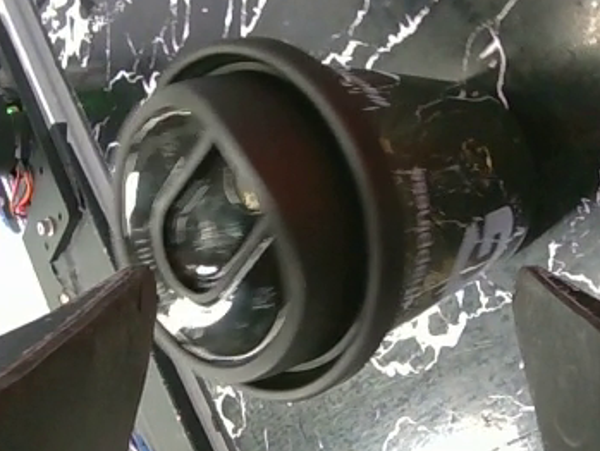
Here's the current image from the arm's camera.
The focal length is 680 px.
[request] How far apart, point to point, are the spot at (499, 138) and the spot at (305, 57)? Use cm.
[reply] ~7.3 cm
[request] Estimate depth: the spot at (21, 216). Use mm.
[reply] Depth: 547 mm.
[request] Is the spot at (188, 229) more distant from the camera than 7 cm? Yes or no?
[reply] yes
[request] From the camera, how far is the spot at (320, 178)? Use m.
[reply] Its depth is about 0.137 m.
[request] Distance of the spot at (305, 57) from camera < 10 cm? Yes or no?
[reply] no
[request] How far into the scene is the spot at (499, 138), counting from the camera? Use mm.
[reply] Close to 192 mm.
